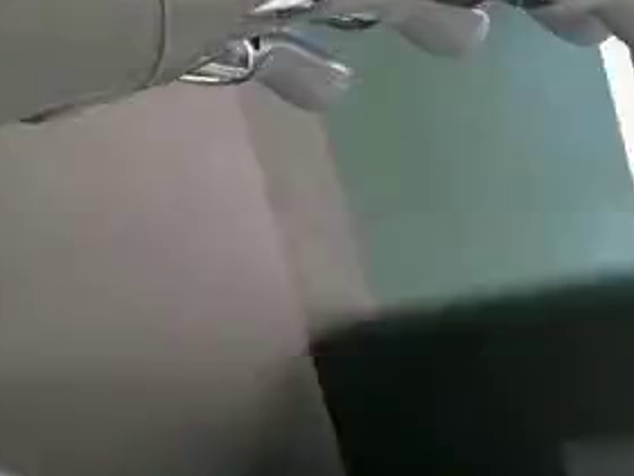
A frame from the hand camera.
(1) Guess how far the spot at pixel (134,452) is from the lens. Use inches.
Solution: about 11.5 in
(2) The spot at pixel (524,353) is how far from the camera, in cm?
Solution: about 29.6 cm
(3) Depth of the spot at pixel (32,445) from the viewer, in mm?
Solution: about 267 mm
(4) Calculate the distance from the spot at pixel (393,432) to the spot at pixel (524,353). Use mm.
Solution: about 65 mm
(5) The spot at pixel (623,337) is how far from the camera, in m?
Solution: about 0.273 m
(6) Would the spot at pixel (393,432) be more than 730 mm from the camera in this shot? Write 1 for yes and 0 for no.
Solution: 0
